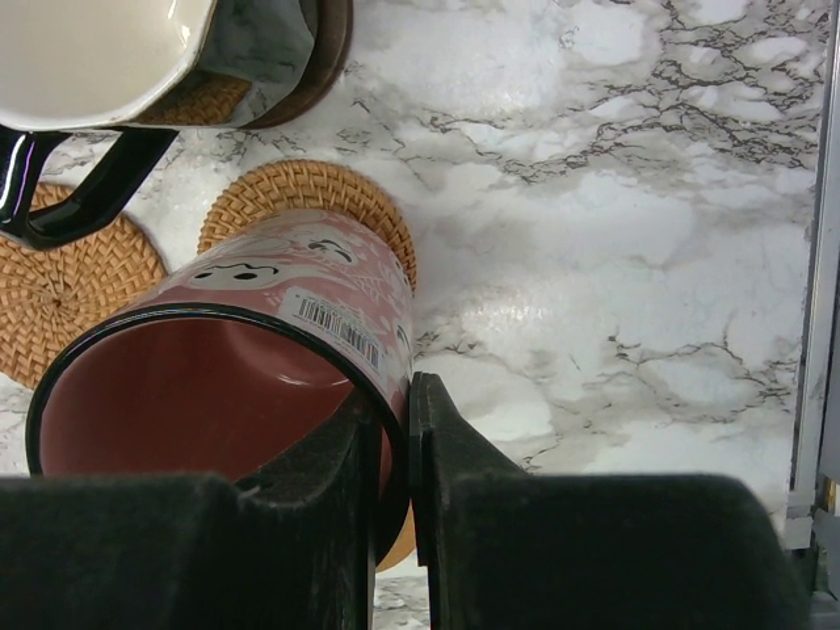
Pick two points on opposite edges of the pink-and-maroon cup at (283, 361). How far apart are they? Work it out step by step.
Actual span ≈ 6.8 cm
Edge pixels: (97, 326), (406, 385)
Apparent span = √((406 - 97)² + (385 - 326)²) = 315 px
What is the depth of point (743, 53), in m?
0.205
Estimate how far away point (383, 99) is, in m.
0.215
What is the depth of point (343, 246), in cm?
16.9
